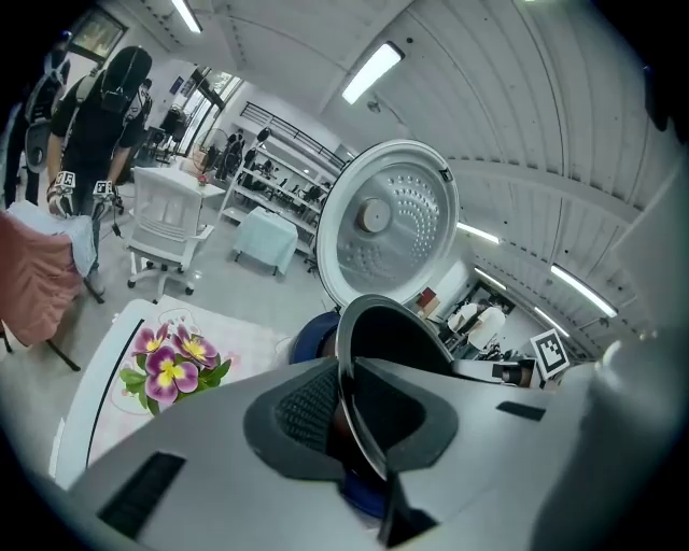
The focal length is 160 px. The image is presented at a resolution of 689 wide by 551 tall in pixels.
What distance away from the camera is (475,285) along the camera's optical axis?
165.81 inches

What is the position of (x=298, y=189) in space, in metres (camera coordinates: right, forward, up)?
(-0.915, 3.056, 1.842)

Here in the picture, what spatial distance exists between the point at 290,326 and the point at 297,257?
1.82m

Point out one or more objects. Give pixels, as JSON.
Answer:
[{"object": "open rice cooker", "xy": [315, 336]}]

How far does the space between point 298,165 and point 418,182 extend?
374.2 centimetres

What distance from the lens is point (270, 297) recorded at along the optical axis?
1.74m

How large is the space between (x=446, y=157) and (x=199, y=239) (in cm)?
320.6

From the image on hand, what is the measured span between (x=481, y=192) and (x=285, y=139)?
3.51 m

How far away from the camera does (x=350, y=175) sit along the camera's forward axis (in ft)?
0.49

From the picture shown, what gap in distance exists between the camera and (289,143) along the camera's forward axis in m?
2.41

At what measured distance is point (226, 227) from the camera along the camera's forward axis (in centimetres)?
229.2

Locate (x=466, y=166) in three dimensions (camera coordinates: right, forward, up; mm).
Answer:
(1706, 1669, 1567)

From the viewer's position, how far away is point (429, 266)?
0.31 meters

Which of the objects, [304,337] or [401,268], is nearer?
[304,337]

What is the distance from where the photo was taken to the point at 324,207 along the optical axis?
0.16 meters

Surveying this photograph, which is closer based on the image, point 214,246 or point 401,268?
point 401,268

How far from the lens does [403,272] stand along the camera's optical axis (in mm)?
290

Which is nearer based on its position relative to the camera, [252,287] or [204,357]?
[204,357]
